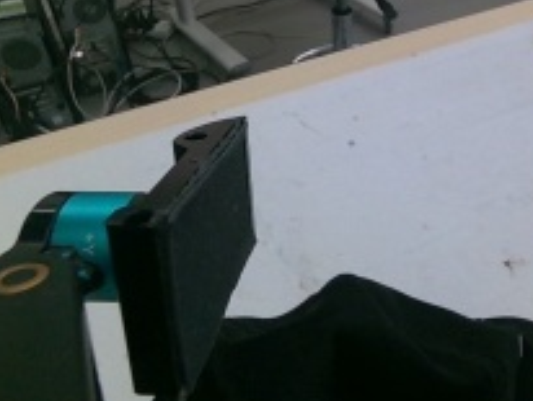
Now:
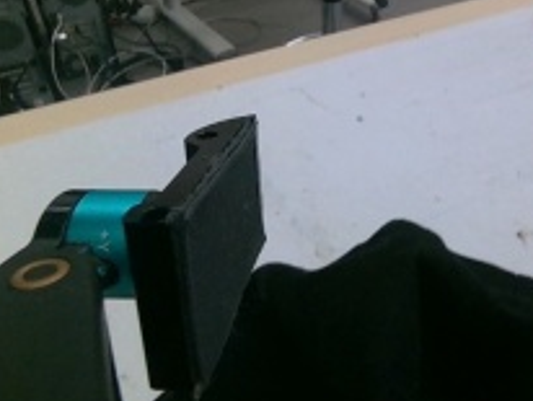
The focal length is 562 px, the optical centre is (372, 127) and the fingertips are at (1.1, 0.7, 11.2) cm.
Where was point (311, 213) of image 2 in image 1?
[298, 242]
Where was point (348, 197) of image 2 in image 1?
[335, 226]
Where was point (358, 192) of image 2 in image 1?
[346, 221]
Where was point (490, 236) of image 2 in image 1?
[477, 266]
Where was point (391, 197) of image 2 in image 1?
[379, 226]
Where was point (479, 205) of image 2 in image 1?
[468, 233]
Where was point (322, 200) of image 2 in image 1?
[309, 229]
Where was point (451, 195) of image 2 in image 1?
[439, 222]
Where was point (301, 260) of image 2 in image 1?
[282, 293]
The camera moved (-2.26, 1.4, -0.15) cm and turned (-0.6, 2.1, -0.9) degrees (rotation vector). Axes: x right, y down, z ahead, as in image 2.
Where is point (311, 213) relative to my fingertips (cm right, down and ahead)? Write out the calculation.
Match in image 1: (298, 242)
Lens distortion: small
Corrected for the turn = (298, 242) rotated by (0.6, -2.1, 0.9) degrees = (275, 235)
Shift in x = 275 - 311 = -36 px
Pixels from centre = 275 - 372 = -97 px
Depth = (focal length * move right - pixels from centre * move ahead) / shift = (562 * (-2.26) - (-97) * (-0.15)) / (-36) = (-1270.12 - 14.55) / (-36) = -1284.67 / (-36) = 35.7 cm
Right of the camera = (x - centre x) * depth / focal length = (311 - 372) * 35.7 / 562 = -3.9 cm
Down from the camera = (y - centre y) * depth / focal length = (213 - 127) * 35.7 / 562 = 5.5 cm
Offset = (right, down, depth) - fingertips = (-3.9, 5.5, 35.7) - (1.1, 0.7, 11.2) = (-5.0, 4.8, 24.5) cm
Between the fingers? no
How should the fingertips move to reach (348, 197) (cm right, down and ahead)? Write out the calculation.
Match in image 1: (335, 226)
Lens distortion: small
Corrected for the turn = (335, 226) rotated by (0.6, -2.1, 0.9) degrees = (313, 219)
Shift in x = 313 - 348 = -35 px
Pixels from centre = 313 - 372 = -59 px
Depth = (focal length * move right - pixels from centre * move ahead) / shift = (562 * (-2.26) - (-59) * (-0.15)) / (-35) = (-1270.12 - 8.85) / (-35) = -1278.97 / (-35) = 36.5 cm
Right of the camera = (x - centre x) * depth / focal length = (348 - 372) * 36.5 / 562 = -1.6 cm
Down from the camera = (y - centre y) * depth / focal length = (197 - 127) * 36.5 / 562 = 4.5 cm
Offset = (right, down, depth) - fingertips = (-1.6, 4.5, 36.5) - (1.1, 0.7, 11.2) = (-2.7, 3.8, 25.3) cm
Between the fingers? no
